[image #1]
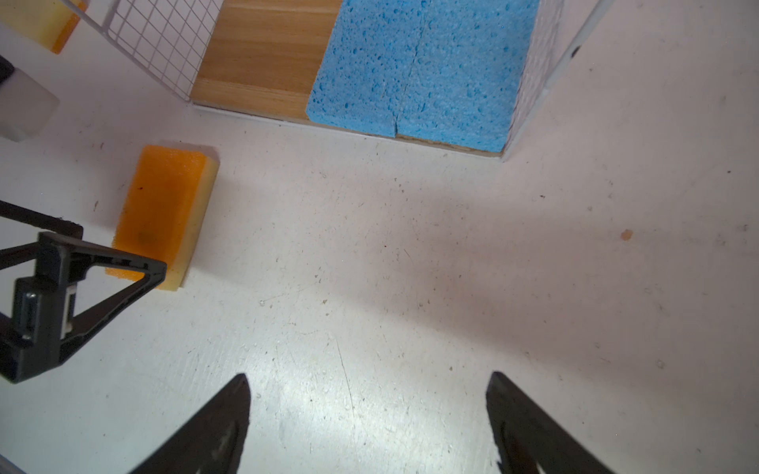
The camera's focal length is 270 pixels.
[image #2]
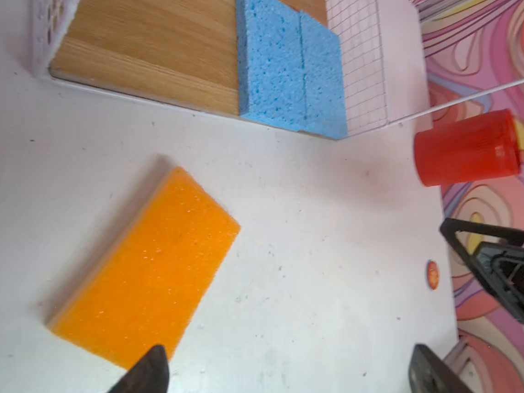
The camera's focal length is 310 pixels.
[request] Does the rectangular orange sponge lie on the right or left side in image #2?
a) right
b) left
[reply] b
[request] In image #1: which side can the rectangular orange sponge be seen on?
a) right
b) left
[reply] b
